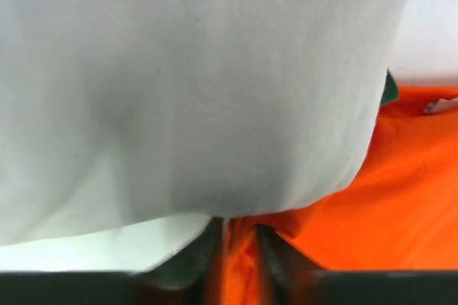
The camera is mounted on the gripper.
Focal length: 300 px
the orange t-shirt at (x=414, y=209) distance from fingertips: 98 mm
